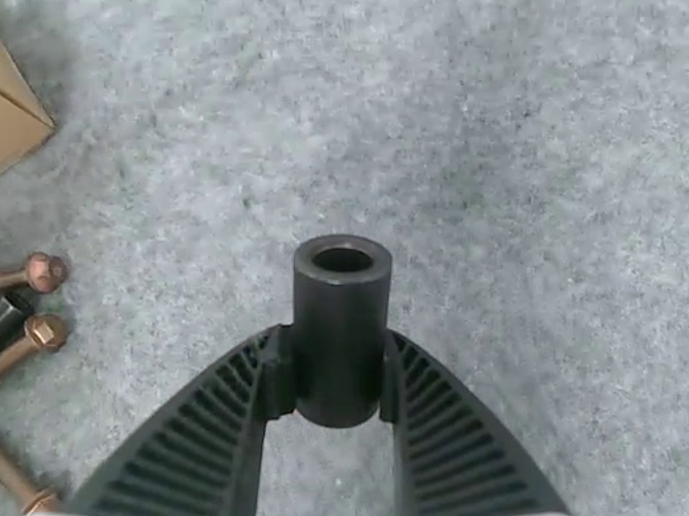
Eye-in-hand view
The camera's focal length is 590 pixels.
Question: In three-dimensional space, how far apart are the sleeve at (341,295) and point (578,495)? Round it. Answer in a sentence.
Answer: The vector from the sleeve at (341,295) to point (578,495) has a length of 8in.

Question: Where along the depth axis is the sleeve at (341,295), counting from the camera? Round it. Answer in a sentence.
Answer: In camera coordinates, the sleeve at (341,295) has a depth of 4in.

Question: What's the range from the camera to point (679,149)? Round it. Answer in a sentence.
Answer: The estimated depth of point (679,149) from the camera is 11in.

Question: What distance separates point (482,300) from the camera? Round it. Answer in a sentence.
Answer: The camera's distance to point (482,300) comes out to 11in.

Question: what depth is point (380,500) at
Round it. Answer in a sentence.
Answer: The depth of point (380,500) is 10in.

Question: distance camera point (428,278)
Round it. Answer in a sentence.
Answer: The distance between the lens and point (428,278) is 11in.

